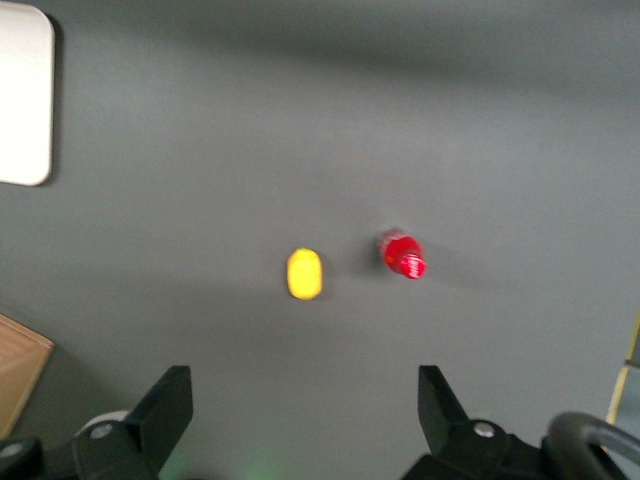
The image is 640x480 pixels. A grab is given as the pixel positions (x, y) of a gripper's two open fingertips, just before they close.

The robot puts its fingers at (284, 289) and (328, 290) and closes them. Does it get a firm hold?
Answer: Yes

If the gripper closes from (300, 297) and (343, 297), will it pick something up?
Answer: No

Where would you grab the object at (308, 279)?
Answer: [[284, 271], [327, 271]]

